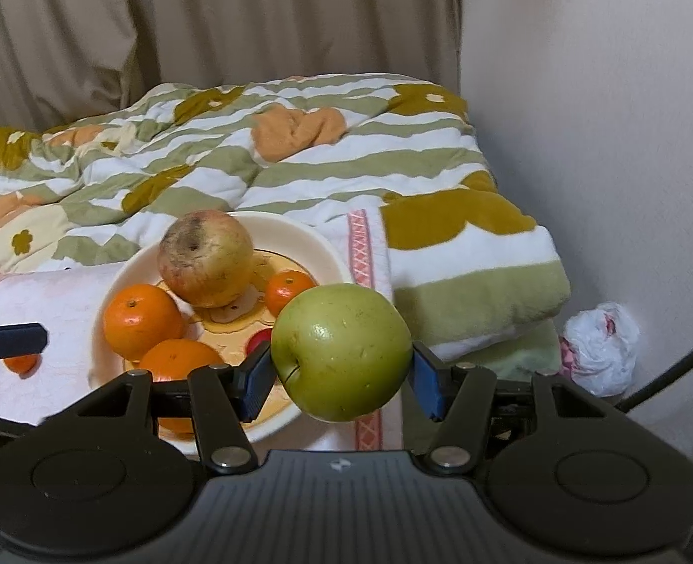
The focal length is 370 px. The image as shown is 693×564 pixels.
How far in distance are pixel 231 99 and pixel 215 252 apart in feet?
3.256

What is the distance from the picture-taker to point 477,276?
413 millimetres

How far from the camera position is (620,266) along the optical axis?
519 millimetres

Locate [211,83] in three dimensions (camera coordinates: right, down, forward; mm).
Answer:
(-518, -757, 1223)

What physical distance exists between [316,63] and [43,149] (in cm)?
99.4

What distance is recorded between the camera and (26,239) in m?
0.636

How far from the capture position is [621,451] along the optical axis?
5.0cm

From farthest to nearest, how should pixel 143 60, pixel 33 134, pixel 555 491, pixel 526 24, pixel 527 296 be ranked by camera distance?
1. pixel 143 60
2. pixel 33 134
3. pixel 526 24
4. pixel 527 296
5. pixel 555 491

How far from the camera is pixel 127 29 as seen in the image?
0.876 meters

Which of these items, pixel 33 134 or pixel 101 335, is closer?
pixel 101 335

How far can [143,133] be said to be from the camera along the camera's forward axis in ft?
3.035

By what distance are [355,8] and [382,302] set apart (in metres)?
1.308

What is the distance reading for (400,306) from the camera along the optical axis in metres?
0.433

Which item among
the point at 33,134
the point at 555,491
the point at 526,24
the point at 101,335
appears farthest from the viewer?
the point at 33,134

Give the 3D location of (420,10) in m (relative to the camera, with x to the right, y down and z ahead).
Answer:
(0.267, -0.939, 1.034)

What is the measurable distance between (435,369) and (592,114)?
66.0cm

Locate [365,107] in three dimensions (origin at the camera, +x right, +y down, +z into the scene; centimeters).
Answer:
(5.0, -43.3, 85.8)

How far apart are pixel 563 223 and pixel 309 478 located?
80.4cm

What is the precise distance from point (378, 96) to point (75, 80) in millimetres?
1146

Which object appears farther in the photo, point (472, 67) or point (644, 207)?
point (472, 67)

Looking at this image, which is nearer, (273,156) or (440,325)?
(440,325)

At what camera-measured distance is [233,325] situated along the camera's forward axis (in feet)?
0.871

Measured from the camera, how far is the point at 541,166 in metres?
0.738
